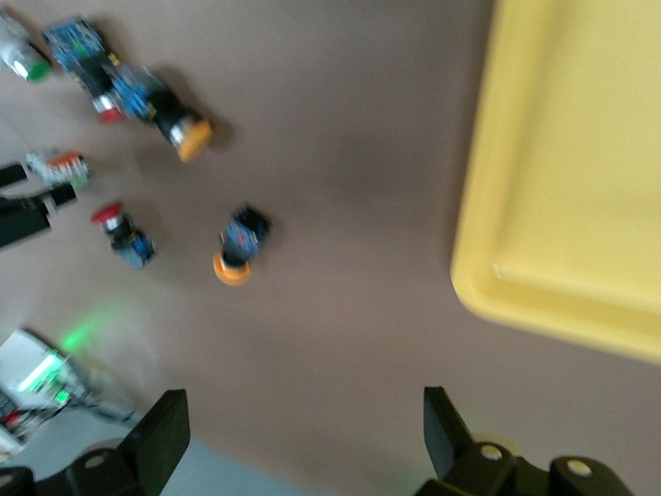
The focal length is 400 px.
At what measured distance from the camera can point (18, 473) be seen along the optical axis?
0.323 feet

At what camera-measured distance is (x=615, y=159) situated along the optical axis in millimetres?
245

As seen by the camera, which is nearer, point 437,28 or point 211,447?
point 437,28

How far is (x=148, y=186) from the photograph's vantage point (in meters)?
0.44

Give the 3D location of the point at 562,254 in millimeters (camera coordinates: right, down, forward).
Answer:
(171, 4, 296)

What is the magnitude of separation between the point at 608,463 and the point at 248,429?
1.891 ft

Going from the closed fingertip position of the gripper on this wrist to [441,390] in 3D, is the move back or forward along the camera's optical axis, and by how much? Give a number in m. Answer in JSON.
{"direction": "back", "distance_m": 0.024}

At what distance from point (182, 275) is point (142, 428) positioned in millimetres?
425

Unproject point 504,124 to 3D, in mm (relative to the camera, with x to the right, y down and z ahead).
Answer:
(103, -75, 238)

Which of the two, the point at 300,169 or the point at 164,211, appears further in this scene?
the point at 164,211

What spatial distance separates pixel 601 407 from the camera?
0.37m

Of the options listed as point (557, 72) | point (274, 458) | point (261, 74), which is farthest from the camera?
point (274, 458)

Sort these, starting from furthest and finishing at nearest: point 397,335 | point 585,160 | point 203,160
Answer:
1. point 397,335
2. point 203,160
3. point 585,160

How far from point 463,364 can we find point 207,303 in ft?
1.09

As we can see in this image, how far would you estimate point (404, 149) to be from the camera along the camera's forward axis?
29.5cm

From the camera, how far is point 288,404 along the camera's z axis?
624mm

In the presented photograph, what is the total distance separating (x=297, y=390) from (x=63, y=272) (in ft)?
1.45

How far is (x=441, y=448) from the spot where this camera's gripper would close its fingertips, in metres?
0.06

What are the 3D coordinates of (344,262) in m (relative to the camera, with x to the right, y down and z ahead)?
(0.011, 0.013, 0.390)

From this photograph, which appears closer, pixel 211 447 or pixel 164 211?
pixel 164 211

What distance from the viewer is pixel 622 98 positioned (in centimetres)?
22.5

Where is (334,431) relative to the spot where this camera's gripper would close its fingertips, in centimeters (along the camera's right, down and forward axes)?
(1.3, 22.2, 45.4)

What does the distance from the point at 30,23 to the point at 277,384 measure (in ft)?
1.67

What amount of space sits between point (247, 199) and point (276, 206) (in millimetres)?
32

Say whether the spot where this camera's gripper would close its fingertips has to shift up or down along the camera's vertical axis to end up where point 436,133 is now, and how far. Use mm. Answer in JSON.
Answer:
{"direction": "up", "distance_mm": 141}

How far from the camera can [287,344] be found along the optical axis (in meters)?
0.52

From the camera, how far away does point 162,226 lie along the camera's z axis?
47.3 centimetres
